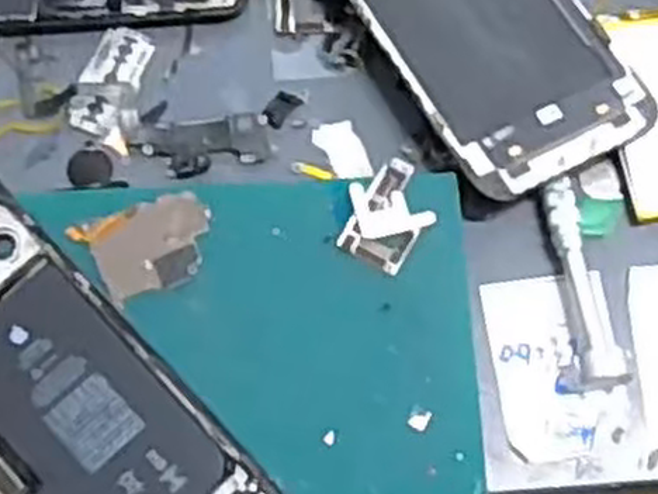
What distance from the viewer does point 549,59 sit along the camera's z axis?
371 millimetres

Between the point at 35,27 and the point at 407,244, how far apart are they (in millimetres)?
158

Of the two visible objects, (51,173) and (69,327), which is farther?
(51,173)

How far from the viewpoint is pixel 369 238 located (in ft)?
1.131

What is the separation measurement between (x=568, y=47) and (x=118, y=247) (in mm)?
170

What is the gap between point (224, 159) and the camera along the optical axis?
0.369 meters

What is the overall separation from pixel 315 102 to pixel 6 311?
12.9 centimetres

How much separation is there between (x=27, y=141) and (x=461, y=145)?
15.2 cm

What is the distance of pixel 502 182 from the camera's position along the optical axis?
13.82 inches

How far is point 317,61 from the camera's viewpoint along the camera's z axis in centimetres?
38.3

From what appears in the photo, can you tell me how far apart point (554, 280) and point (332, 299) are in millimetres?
78

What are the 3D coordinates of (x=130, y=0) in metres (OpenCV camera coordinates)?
(-0.072, -0.089, 0.383)

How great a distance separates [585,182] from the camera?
0.373 m

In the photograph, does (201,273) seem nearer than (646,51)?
Yes

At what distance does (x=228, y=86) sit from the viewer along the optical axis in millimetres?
380

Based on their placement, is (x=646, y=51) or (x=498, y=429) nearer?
(x=498, y=429)

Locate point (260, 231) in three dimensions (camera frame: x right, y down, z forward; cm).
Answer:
(-2.2, -0.5, 34.5)

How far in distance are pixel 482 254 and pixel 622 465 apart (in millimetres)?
81

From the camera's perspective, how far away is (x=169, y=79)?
1.250 feet

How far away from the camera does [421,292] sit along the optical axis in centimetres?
34.2

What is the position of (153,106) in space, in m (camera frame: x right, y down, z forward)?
(-0.062, -0.050, 0.377)
